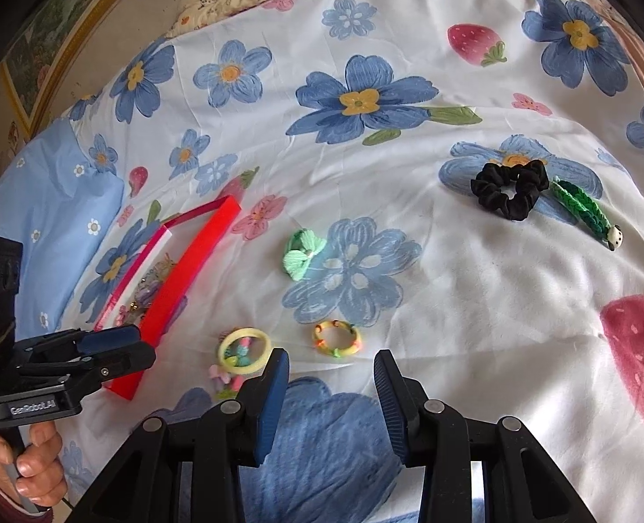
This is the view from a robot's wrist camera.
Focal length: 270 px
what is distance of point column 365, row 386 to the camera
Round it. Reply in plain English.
Somewhere near 14cm.
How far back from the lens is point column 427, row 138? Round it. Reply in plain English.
Its depth is about 30cm.
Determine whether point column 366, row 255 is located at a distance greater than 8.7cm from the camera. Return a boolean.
true
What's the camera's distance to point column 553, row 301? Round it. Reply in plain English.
The depth is 12cm.
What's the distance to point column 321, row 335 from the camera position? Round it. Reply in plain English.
It's 17cm away.
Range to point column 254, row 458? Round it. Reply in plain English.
Point column 254, row 458 sits about 6cm away.
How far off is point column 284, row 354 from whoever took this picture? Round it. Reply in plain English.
Maybe 11cm.
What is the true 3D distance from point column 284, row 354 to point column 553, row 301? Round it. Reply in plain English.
Around 16cm, point to point.
